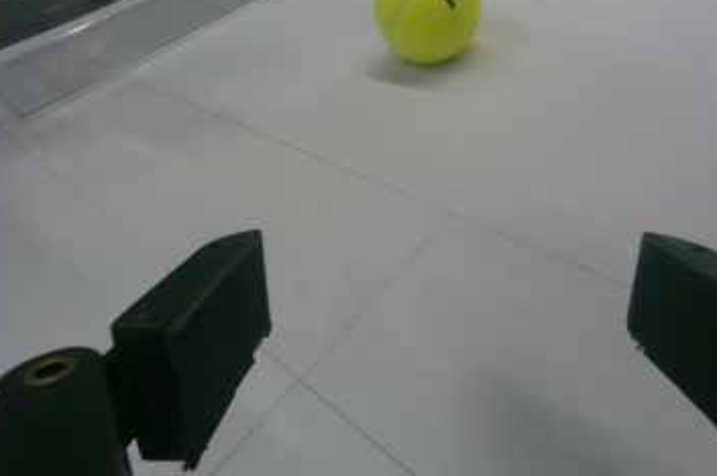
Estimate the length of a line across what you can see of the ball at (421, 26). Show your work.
Real size ≈ 6.0 cm
Edges: (377, 26), (477, 26)
Size in pixels = 477 − 377 = 100 px
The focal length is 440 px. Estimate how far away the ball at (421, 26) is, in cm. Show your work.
Distance = focal length × real size / size in pixels = 440 × 6.0 / 100 = 26.4 cm
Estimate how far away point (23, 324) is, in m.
0.192
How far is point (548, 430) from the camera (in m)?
0.130
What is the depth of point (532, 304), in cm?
15.9
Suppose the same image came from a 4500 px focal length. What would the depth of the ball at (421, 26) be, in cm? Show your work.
Distance = focal length × real size / size in pixels = 4500 × 6.0 / 100 = 270.0 cm
